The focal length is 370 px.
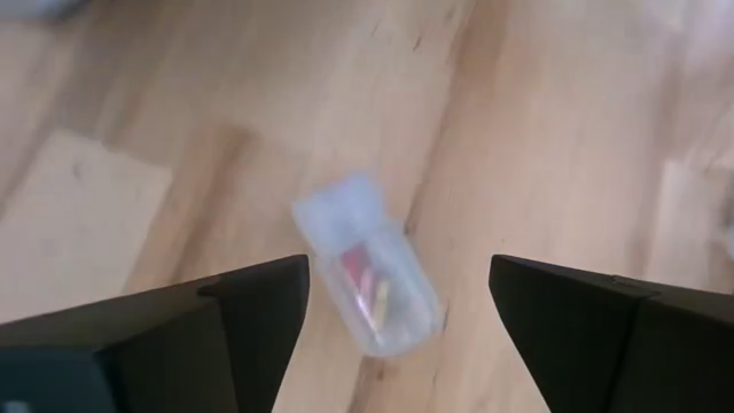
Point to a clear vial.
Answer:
[369,275]

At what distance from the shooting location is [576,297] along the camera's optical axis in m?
0.070

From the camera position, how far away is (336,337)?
0.148 m

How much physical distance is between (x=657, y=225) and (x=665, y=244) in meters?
0.012

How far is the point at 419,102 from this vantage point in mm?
169

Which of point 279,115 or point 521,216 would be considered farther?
point 521,216

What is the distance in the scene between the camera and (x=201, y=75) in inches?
5.61

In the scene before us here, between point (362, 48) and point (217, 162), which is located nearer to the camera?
point (217, 162)

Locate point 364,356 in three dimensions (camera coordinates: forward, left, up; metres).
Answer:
(0.151, 0.002, -0.060)

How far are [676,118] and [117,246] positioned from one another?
0.288 m

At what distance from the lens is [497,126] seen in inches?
7.01

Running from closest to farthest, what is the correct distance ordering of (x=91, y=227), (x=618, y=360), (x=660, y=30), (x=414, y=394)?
(x=618, y=360)
(x=91, y=227)
(x=414, y=394)
(x=660, y=30)

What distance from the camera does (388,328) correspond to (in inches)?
6.07

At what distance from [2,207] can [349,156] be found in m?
0.120

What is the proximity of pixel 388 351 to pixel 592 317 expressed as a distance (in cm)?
10.1

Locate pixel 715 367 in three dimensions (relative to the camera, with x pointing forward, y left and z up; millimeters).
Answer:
(49, -46, -21)

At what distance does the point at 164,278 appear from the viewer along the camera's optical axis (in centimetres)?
13.3

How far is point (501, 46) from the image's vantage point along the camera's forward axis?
18.4cm
